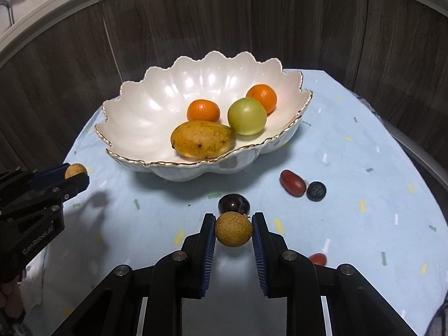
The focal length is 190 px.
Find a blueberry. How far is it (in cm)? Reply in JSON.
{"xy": [316, 191], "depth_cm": 18.3}
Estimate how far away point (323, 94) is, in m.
0.321
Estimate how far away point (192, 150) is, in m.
0.207
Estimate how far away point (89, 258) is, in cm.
15.1
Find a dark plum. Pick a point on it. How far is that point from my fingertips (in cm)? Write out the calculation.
Where the fingertips would meet: at (234, 221), depth ≈ 12.9 cm
Dark plum: at (234, 203), depth ≈ 16.8 cm
Forward = object depth - fingertip depth = 16.8 - 12.9 = 3.9 cm
Right of the fingertips ≈ 0.0 cm
Down from the fingertips ≈ -0.6 cm
Distance = sqrt(forward^2 + right^2 + down^2) = sqrt(3.9^2 + 0.0^2 + (-0.6)^2) = 3.9 cm
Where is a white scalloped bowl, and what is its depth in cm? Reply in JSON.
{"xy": [154, 108], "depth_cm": 29.9}
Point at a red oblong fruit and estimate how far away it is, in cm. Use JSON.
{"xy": [292, 182], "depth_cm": 19.0}
